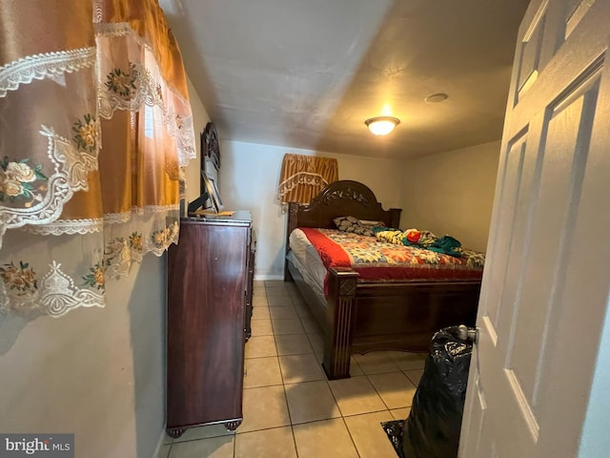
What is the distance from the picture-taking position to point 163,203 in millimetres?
852

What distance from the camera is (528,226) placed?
59cm

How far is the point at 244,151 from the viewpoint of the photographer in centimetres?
373

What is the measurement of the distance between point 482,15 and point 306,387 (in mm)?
2311

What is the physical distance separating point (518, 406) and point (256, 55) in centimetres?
182

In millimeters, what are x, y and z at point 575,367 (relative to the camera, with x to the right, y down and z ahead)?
(387, 199, 354)

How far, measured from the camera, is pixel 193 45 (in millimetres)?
1384

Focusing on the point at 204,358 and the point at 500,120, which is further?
the point at 500,120

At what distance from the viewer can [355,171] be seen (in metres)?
4.24

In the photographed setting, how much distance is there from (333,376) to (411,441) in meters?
0.70

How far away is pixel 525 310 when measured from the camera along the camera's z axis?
557 mm

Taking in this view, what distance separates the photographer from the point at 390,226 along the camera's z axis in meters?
4.31

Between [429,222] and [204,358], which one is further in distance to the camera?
[429,222]

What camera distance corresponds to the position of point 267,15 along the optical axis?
3.69 feet

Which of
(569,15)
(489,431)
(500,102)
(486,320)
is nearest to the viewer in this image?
(569,15)

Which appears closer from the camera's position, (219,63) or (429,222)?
(219,63)

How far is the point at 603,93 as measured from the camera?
0.37 m

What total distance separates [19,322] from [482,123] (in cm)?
314

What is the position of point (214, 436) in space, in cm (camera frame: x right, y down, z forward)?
(-51, 118, 140)

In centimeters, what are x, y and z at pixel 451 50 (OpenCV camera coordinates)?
(77, -94, 129)

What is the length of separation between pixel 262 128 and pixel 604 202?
297 cm

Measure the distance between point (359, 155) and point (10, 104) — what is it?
13.7ft

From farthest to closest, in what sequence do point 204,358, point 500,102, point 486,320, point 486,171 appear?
point 486,171, point 500,102, point 204,358, point 486,320
